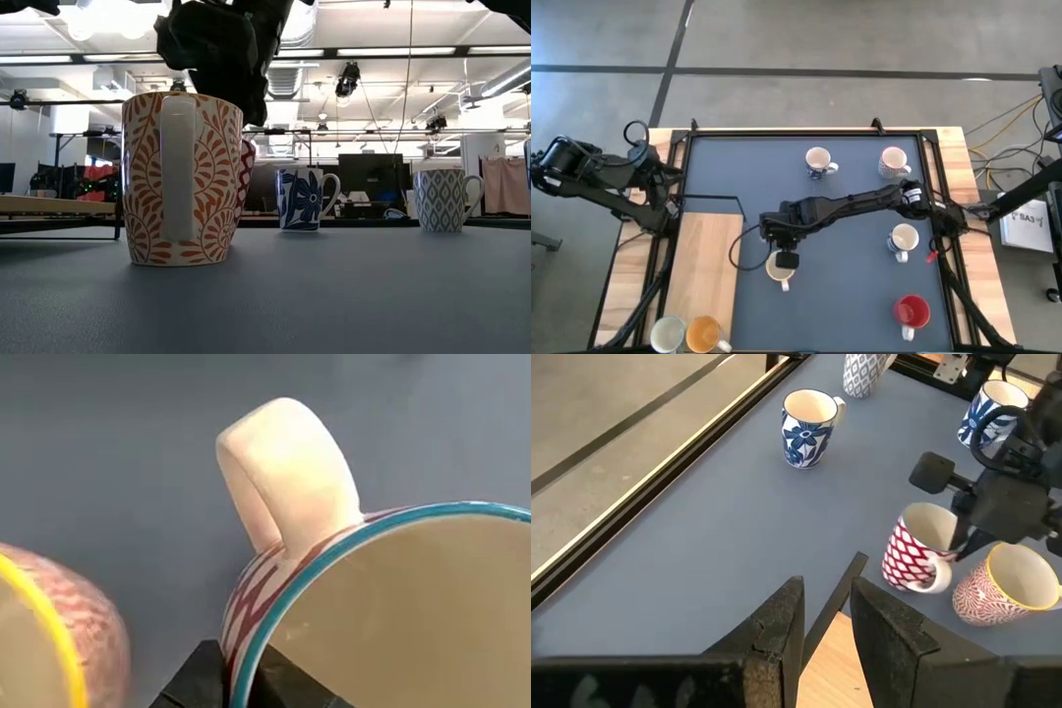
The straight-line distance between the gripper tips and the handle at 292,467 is 0.05 metres.
